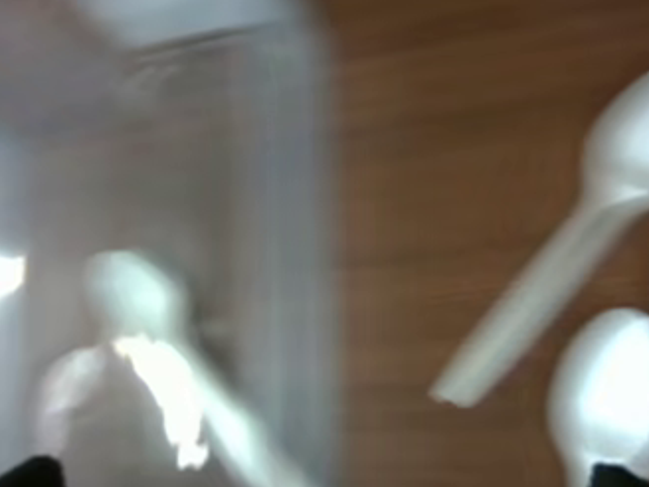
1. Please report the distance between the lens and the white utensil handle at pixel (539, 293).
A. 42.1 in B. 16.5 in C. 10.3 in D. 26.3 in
C
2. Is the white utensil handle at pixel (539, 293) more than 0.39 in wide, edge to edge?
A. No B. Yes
B
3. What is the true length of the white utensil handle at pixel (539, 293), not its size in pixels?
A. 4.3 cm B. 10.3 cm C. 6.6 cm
B
